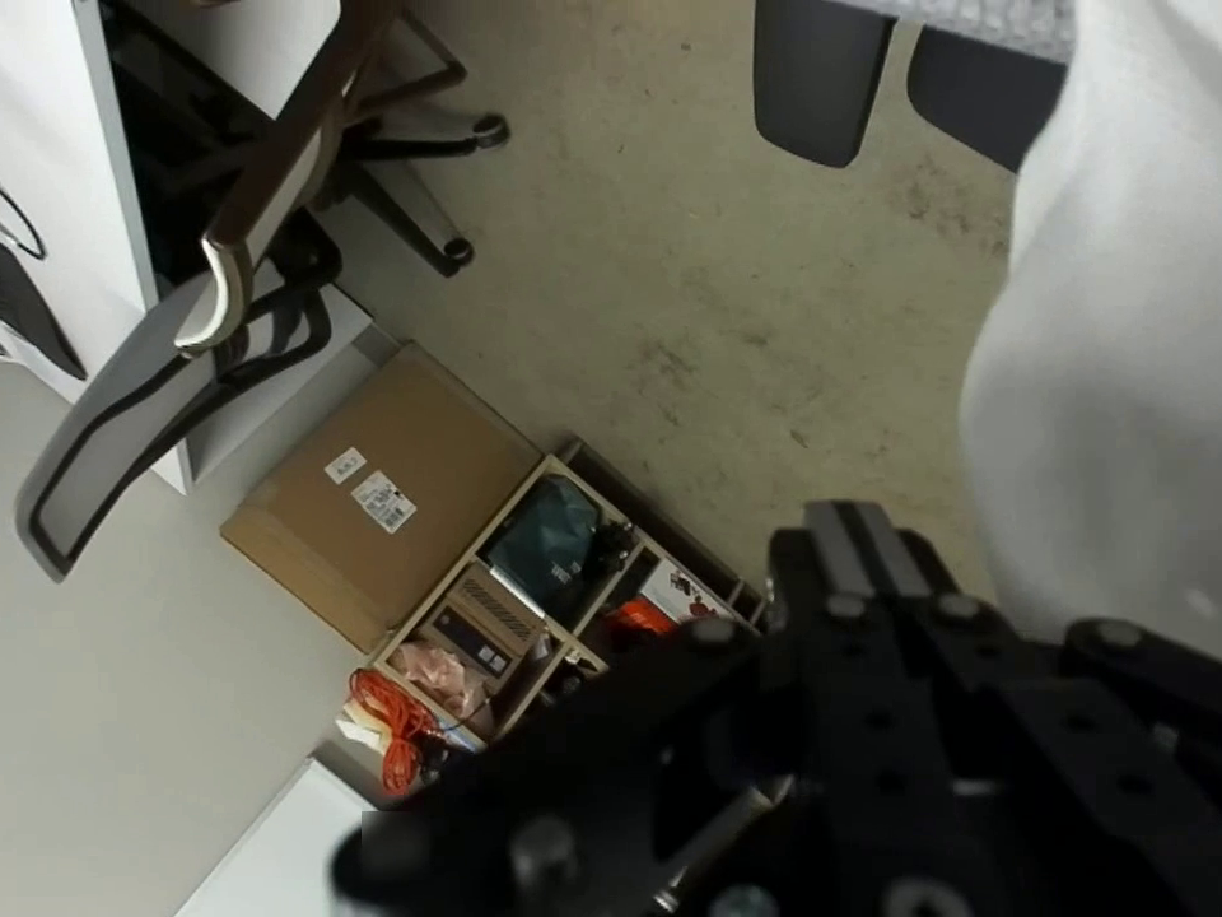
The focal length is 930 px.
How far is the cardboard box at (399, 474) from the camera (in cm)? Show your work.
Physical size ≈ 65.9 cm
Endpoints: (296, 595), (469, 392)
Size in the image = √((469 - 296)² + (595 - 392)²) = 267 px
Distance = focal length × physical size / size in the image = 930 × 65.9 / 267 = 229.5 cm
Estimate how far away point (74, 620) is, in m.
2.02
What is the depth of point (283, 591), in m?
2.22
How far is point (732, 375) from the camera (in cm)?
192.0
